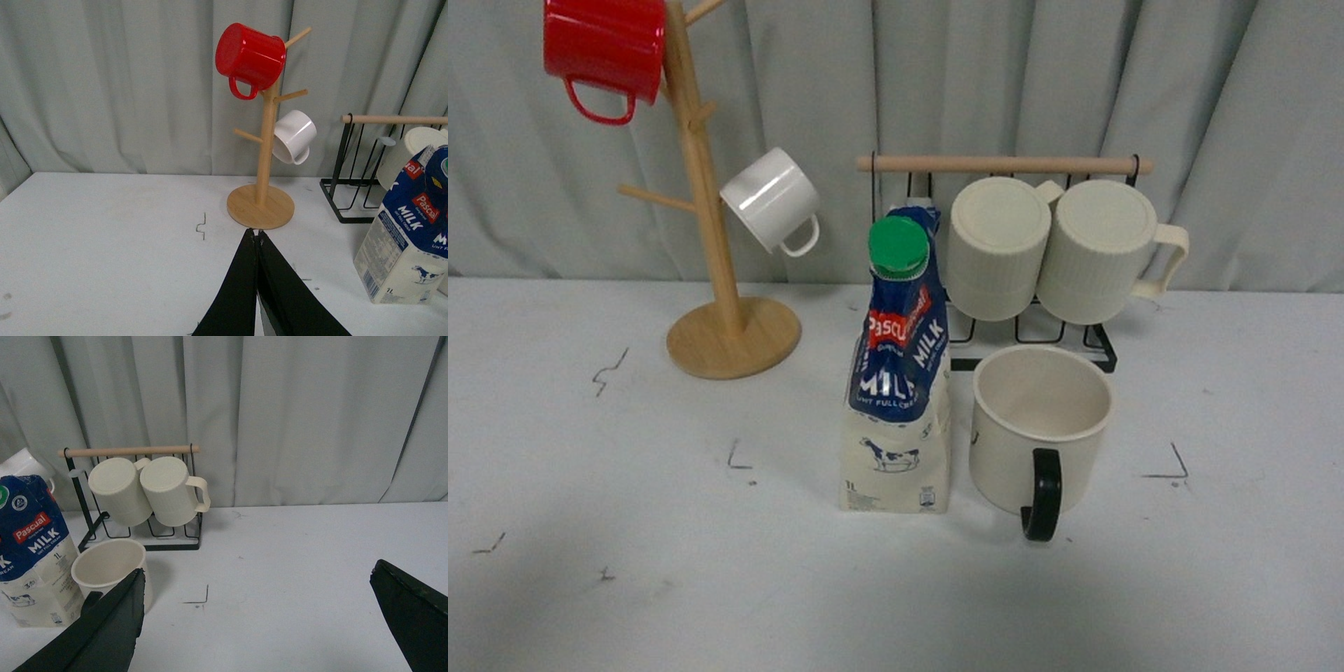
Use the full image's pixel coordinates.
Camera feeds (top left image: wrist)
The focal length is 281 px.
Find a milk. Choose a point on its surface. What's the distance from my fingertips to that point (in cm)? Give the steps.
Where the fingertips would meet: at (248, 231), depth ≈ 10.2 cm
Milk: at (409, 230), depth ≈ 31.1 cm
Forward = object depth − fingertip depth = 31.1 − 10.2 = 20.9 cm
Right of the fingertips ≈ 20.0 cm
Down from the fingertips ≈ 4.4 cm
Total distance = √(forward² + right² + down²) = √(20.9² + 20.0² + 4.4²) = 29.3 cm
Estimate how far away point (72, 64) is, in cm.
45.6
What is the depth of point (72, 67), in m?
0.459
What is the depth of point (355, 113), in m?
0.535
